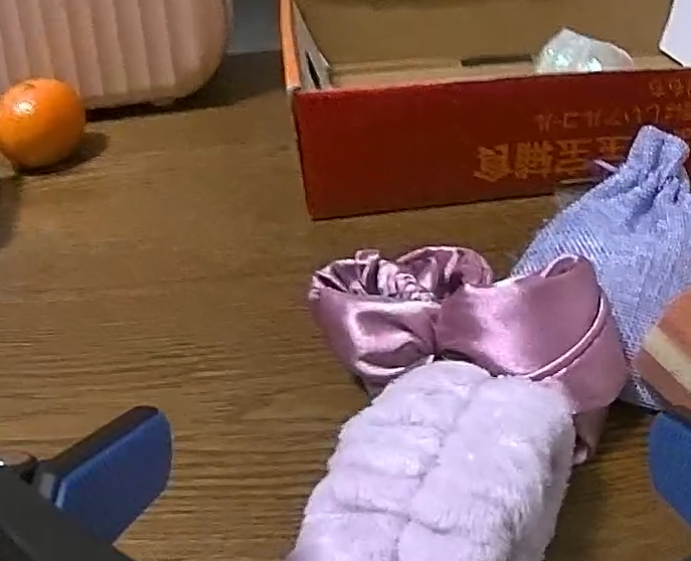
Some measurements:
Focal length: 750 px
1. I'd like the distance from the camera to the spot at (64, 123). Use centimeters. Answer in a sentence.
I'd say 45.4cm.
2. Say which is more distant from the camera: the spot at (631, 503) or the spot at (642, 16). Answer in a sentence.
The spot at (642, 16) is further.
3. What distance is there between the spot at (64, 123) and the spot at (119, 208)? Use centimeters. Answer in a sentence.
That's roughly 9.1cm.
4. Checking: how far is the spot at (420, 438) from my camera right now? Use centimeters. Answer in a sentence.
It's roughly 19.0cm from the lens.
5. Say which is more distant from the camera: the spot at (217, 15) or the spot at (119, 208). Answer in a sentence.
That would be the spot at (217, 15).
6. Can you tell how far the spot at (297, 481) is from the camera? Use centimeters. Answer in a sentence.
It's roughly 24.3cm from the lens.
